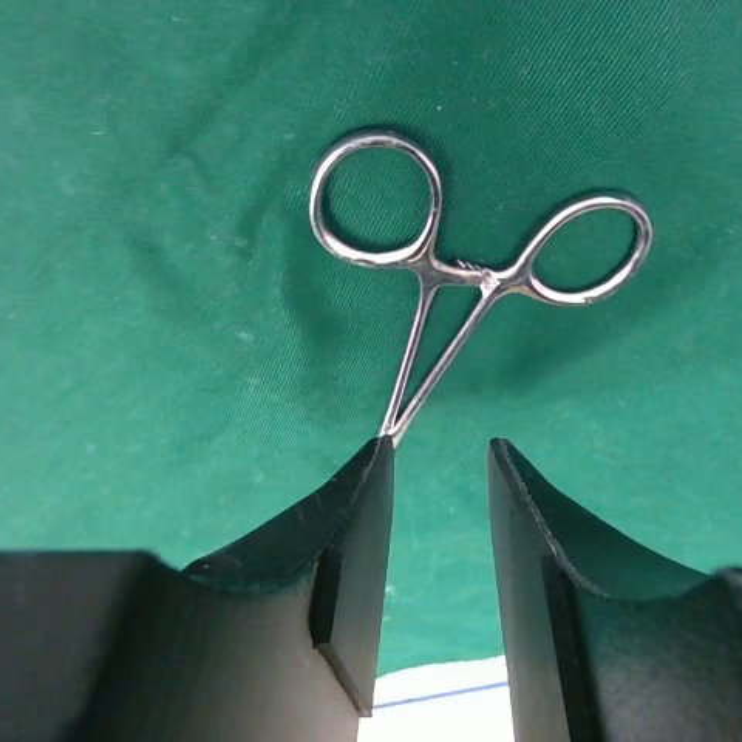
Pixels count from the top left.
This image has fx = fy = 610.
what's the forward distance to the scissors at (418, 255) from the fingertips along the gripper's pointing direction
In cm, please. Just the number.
1.4
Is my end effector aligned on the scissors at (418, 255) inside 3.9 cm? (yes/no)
no
